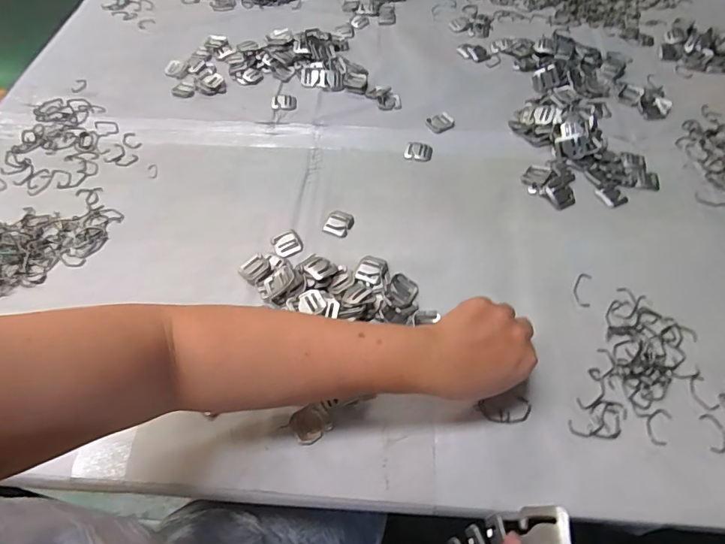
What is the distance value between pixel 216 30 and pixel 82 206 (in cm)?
41.1

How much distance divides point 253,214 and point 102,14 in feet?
1.980

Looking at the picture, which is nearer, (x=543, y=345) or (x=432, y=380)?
(x=432, y=380)

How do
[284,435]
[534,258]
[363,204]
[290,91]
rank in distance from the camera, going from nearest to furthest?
[284,435], [534,258], [363,204], [290,91]

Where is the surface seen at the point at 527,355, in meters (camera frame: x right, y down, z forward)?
(0.131, 0.066, 0.366)

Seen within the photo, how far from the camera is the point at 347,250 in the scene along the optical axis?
51.8 centimetres

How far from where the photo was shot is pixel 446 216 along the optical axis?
0.547 meters

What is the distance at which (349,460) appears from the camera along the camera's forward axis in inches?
15.56

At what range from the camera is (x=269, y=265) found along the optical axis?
50.3 cm

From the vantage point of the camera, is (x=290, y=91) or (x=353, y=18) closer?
(x=290, y=91)

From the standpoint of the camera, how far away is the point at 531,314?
473mm

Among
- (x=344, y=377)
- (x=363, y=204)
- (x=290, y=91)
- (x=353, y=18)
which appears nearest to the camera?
(x=344, y=377)

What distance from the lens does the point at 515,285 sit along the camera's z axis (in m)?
0.491

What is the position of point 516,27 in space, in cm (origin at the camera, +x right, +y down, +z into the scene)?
(26.6, -42.2, 79.5)

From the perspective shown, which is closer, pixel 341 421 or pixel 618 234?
pixel 341 421

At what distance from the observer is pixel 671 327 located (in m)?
0.463

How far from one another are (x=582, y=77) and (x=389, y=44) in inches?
12.31

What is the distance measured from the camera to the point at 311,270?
0.483 meters

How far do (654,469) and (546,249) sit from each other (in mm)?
236

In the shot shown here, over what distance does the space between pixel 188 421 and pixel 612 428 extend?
1.242 feet

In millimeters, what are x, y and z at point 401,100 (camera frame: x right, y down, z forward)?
(57, -252, 676)

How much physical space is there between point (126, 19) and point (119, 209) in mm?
487

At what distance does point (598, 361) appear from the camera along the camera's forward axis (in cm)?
44.1
